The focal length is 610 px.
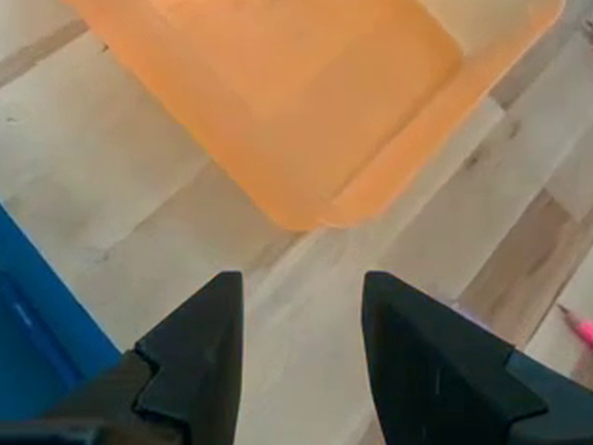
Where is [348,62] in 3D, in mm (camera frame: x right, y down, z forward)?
(28, -89, 337)

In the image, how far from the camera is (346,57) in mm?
338

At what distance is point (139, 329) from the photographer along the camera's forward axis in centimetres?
26.1

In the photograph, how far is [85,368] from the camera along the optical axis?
238mm

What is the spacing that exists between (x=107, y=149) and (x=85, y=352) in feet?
0.321

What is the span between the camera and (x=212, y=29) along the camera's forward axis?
1.025 feet

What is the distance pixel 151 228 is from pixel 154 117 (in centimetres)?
5.5

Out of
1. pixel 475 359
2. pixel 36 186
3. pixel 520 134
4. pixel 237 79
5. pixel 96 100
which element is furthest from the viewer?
pixel 520 134

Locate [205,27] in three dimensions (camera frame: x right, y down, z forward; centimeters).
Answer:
(-4.8, -10.2, 31.1)

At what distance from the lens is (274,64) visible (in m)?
0.320

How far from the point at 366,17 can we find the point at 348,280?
0.155 meters

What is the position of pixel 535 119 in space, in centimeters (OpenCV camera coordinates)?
(14.4, -6.3, 37.4)

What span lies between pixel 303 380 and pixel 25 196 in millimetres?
149

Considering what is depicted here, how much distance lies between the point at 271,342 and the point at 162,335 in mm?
206

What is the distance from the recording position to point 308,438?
0.275 m

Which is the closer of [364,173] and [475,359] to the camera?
[475,359]

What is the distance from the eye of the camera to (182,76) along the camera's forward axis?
257 millimetres

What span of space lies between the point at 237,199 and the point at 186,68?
0.071m

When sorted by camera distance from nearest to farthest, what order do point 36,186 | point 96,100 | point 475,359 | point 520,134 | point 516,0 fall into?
point 475,359, point 36,186, point 96,100, point 516,0, point 520,134

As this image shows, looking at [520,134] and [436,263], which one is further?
[520,134]

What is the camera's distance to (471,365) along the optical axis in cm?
7.3

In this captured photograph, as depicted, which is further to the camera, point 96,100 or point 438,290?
point 438,290

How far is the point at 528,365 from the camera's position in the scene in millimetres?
74
